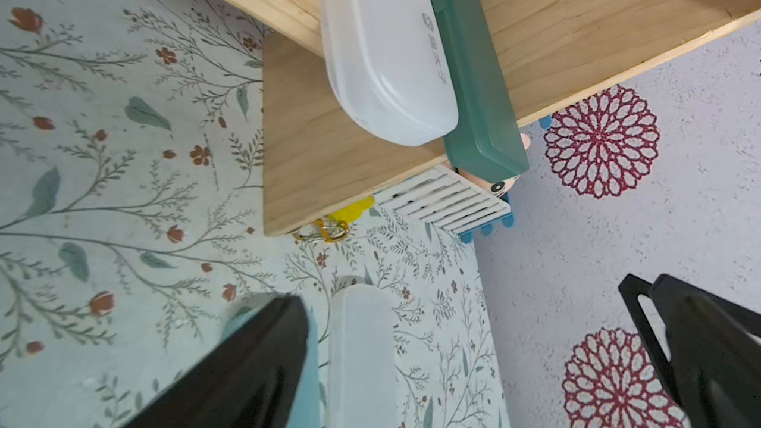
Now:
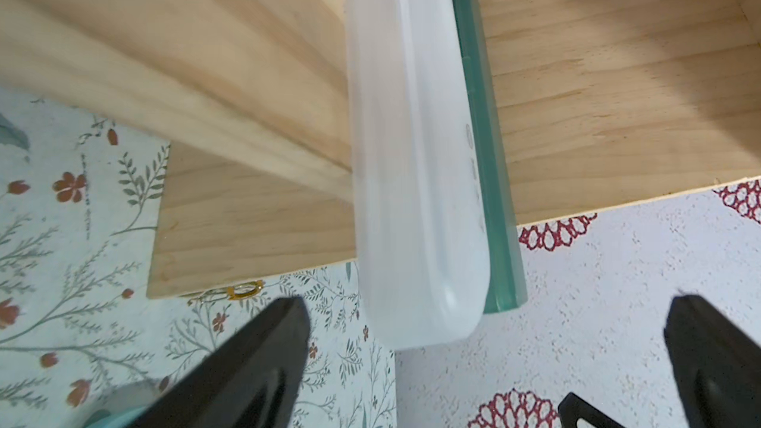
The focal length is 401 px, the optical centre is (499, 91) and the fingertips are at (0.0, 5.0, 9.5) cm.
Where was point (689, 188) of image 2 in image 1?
[661, 52]
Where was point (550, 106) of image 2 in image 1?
[534, 21]
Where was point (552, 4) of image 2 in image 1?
out of view
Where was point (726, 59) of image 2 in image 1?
out of view
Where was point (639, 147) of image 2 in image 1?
[612, 31]
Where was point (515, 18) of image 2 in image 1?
out of view
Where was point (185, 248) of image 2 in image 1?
[284, 195]
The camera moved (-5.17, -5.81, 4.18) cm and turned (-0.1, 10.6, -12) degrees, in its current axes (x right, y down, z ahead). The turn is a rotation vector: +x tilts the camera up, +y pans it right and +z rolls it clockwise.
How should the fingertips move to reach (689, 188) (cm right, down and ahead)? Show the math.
In image 1: (661, 52)
Lens distortion: small, but non-square pixels can throw off triangulation
Depth by eye ≈ 22.9 cm
Right of the camera ≈ 10.9 cm
Down from the camera ≈ 5.2 cm
Offset = (right, down, depth) − fingertips = (10.9, 5.2, 22.9) − (0.0, 5.0, 9.5) = (10.9, 0.2, 13.4) cm
Between the fingers? no
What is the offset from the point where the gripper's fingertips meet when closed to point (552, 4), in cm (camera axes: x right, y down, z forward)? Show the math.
In image 1: out of view, so can't triangulate
Depth by eye ≈ 28.1 cm
Right of the camera ≈ 3.7 cm
Down from the camera ≈ -5.7 cm
Offset = (right, down, depth) − fingertips = (3.7, -5.7, 28.1) − (0.0, 5.0, 9.5) = (3.7, -10.7, 18.6) cm
Between the fingers? no
